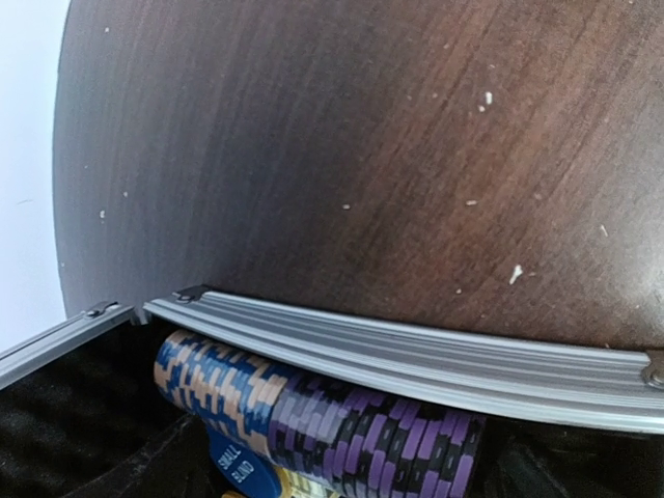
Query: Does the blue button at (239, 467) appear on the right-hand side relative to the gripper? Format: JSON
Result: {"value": false}
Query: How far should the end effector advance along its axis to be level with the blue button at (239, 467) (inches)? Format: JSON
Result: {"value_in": 0.9}
